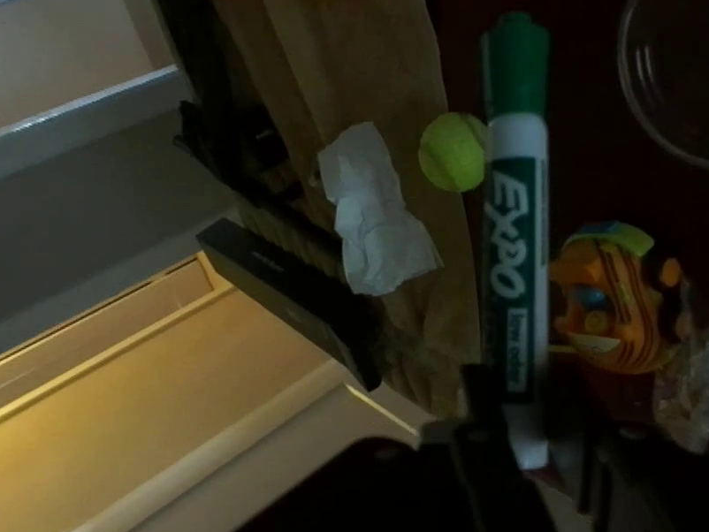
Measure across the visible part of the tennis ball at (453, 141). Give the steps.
Physical size ~ 6.1 cm
Opposite edges: (449, 191), (456, 112)
Size in pixels = sqrt((456 - 449)**2 + (191 - 112)**2) = 79 px
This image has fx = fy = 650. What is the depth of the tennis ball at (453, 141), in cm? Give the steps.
Depth = focal length * physical size / size in pixels = 650 * 6.1 / 79 = 50.2 cm
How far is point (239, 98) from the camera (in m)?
0.848
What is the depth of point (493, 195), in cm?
15.9
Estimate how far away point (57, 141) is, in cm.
178.0
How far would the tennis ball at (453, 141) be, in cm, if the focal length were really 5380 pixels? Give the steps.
Depth = focal length * physical size / size in pixels = 5380 * 6.1 / 79 = 415.4 cm
